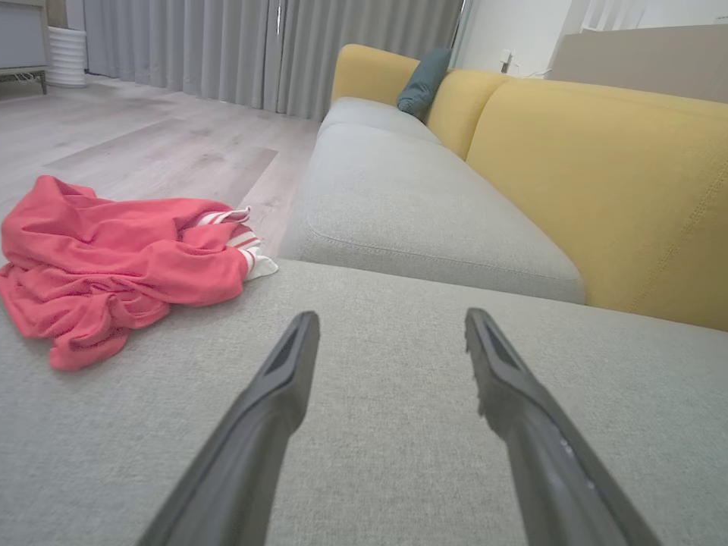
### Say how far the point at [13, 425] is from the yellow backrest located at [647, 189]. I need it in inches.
33.4

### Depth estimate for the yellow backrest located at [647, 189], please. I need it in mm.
623

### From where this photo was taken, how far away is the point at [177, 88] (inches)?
135.0

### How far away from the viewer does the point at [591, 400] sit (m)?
0.289

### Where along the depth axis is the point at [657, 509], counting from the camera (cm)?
21.2

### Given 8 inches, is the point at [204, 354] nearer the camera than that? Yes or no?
no

